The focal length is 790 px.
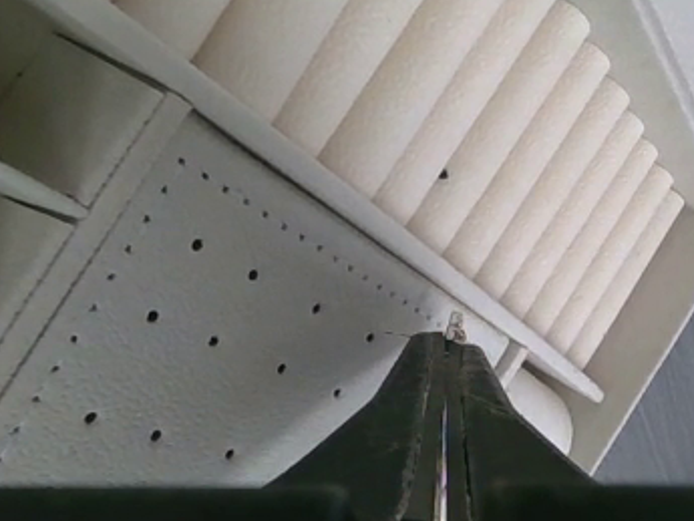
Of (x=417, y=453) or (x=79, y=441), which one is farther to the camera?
(x=79, y=441)

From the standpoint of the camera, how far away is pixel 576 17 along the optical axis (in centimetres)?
15.4

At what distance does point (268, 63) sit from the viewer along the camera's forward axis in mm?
117

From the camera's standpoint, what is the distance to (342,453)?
0.090m

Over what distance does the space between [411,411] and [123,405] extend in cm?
4.3

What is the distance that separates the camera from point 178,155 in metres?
0.108

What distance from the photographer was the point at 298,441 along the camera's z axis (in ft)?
0.477

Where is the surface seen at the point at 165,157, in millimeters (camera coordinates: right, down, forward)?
(-23, -13, 107)

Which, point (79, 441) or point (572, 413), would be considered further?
point (572, 413)

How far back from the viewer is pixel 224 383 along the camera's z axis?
12.8 cm

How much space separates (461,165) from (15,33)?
79mm

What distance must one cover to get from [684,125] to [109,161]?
5.24 inches

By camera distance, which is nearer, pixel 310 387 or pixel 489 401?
pixel 489 401

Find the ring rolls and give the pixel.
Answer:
(417,45)

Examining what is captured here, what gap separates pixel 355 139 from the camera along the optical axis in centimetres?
13.4

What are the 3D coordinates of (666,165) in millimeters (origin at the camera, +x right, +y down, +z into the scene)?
(85, -25, 199)

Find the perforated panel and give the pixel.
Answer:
(196, 326)

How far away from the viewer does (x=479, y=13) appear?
0.137 m

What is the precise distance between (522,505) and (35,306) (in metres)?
0.083
